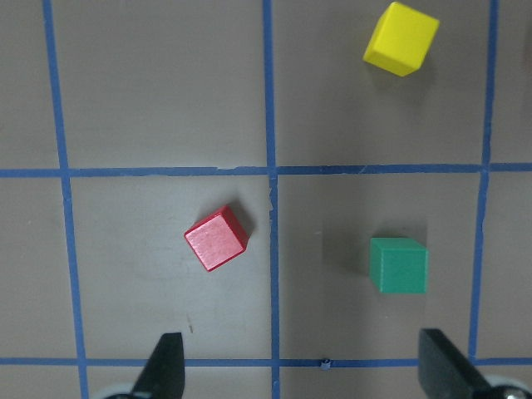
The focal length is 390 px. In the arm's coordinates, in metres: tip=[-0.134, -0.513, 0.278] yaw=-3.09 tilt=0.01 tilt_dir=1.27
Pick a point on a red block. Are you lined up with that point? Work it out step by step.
Red block: pixel (217, 238)
Going straight down, the gripper lands at: (281, 219)
Offset right in the image ≈ -0.069 m
Offset up in the image ≈ -0.010 m
Image right, in the arm's axes = (cos(yaw), sin(yaw)) = (cos(-3.09), sin(-3.09)) = (-0.999, -0.052)
Image up, in the arm's axes = (-sin(yaw), cos(yaw)) = (0.052, -0.999)
Move = offset right * image right + offset up * image up = -0.069 * (-0.999, -0.052) + (-0.010) * (0.052, -0.999) = (0.068, 0.014) m
Goal = tip + move = (-0.134, -0.513) + (0.068, 0.014) = (-0.066, -0.499) m
Length of the move = sqrt(0.068^2 + 0.014^2) = 0.069 m
Lined up (within 0.02 m)? 0.069 >= 0.02, so no
